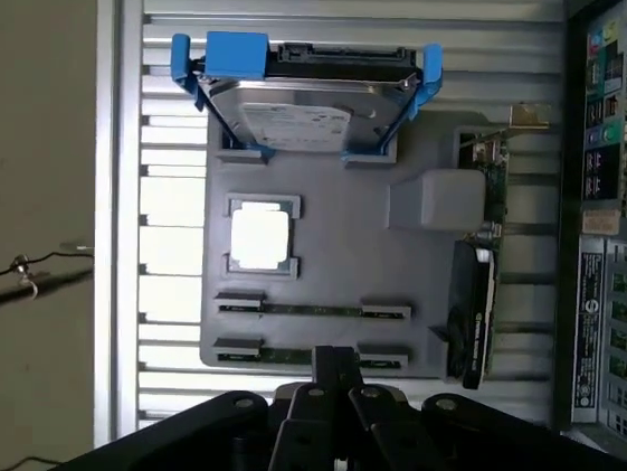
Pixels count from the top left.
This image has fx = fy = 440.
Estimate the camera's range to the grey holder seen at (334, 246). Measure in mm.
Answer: 342mm
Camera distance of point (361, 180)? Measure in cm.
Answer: 34.1cm
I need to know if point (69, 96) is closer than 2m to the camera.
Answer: yes
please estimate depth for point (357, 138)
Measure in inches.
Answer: 11.1in
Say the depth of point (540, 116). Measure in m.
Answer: 0.223m
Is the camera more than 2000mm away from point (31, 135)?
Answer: no
